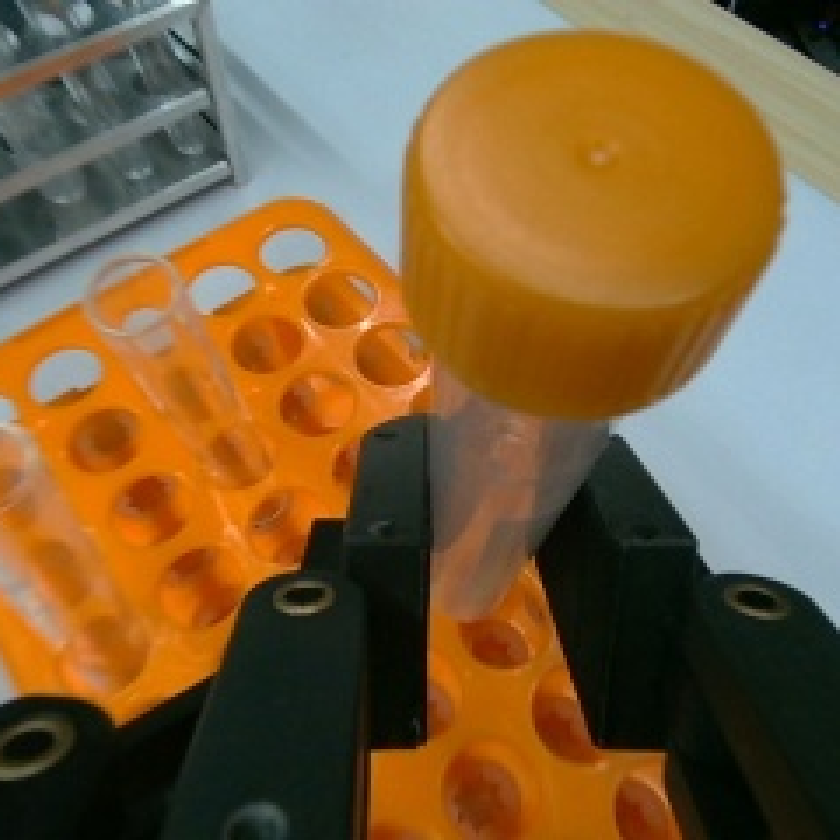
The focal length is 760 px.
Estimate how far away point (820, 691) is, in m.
0.06
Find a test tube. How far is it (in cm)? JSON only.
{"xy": [596, 187], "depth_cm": 4.4}
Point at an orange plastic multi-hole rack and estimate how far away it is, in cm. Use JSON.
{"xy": [509, 778], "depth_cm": 14.4}
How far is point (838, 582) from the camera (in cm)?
20.9
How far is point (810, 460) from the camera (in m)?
0.23
